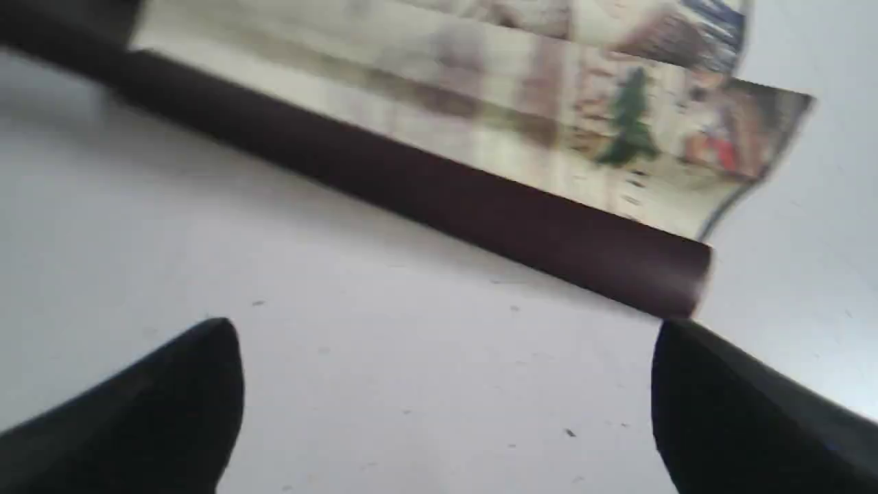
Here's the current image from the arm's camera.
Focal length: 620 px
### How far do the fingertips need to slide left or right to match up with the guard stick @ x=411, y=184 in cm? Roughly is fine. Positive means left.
+1

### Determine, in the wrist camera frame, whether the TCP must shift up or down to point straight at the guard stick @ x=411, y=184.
up

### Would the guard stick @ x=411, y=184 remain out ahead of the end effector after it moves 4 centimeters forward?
Yes.

